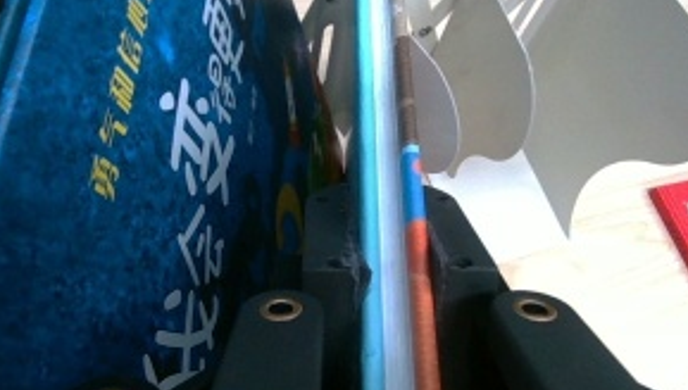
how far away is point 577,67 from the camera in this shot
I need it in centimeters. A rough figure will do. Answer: 34 centimeters
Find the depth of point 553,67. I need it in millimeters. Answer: 361 millimeters
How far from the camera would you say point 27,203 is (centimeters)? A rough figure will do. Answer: 8 centimeters
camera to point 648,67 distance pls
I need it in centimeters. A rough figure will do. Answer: 29 centimeters
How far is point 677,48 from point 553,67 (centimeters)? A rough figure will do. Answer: 10 centimeters
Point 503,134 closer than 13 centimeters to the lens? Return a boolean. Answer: false
